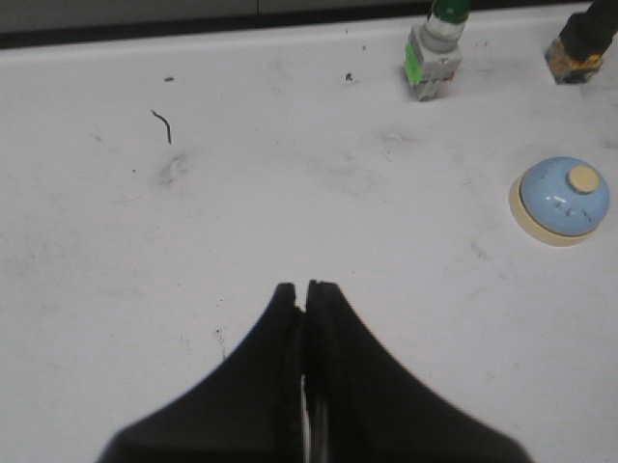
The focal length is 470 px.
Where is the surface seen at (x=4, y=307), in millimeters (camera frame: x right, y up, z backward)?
(-190, -61, -297)

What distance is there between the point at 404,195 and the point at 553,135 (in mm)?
143

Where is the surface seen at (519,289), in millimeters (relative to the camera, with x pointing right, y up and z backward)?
(144, -55, -327)

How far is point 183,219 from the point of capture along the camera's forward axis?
33.4 centimetres

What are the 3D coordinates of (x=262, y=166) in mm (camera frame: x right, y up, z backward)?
(-36, 33, -358)

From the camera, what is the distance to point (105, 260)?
31.6 centimetres

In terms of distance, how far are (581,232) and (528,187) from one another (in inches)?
1.79

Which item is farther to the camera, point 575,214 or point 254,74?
point 254,74

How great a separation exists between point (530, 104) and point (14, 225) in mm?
407

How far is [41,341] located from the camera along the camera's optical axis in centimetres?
29.0

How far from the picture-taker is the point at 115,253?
0.319 metres

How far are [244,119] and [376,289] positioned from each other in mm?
169

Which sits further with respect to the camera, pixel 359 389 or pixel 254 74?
pixel 254 74

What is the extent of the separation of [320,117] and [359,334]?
30.7cm

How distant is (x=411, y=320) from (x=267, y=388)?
25.6 centimetres

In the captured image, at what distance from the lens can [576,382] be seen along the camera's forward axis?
0.988ft

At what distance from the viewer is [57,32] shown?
1.294 feet

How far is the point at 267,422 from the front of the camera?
2.44 inches

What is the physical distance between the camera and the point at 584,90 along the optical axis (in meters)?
0.414

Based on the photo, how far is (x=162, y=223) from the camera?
331 millimetres

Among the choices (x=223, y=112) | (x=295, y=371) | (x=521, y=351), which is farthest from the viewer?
(x=223, y=112)

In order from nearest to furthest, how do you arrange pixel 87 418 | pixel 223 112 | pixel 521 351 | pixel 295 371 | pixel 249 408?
pixel 249 408
pixel 295 371
pixel 87 418
pixel 521 351
pixel 223 112
